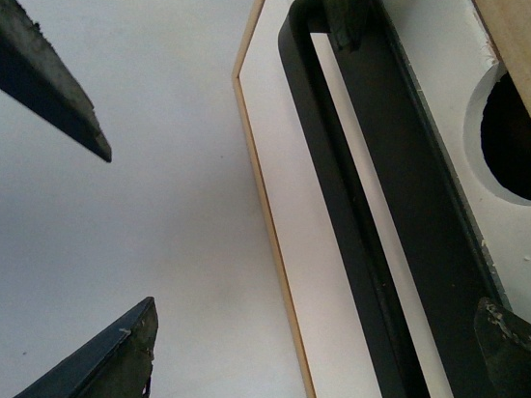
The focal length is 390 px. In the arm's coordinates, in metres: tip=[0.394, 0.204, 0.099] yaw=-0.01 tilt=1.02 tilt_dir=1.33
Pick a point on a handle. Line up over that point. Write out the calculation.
Handle: pixel (346, 217)
Going straight down, the gripper lands at: (197, 365)
Gap right in the picture ≈ 0.011 m
Gap up in the picture ≈ 0.027 m
Picture right, in the arm's axes = (cos(yaw), sin(yaw)) = (cos(-0.01), sin(-0.01)) = (1.000, -0.010)
Picture up, in the arm's axes = (-sin(yaw), cos(yaw)) = (0.010, 1.000)
Move = gap right · picture right + gap up · picture up = 0.011 · (1.000, -0.010) + 0.027 · (0.010, 1.000) = (0.011, 0.027) m
New position = tip + move = (0.394, 0.204) + (0.011, 0.027) = (0.405, 0.231) m
Distance to move = √(0.011² + 0.027²) = 0.029 m
Lined up already (within 0.02 m)? 0.029 ≥ 0.02, so no
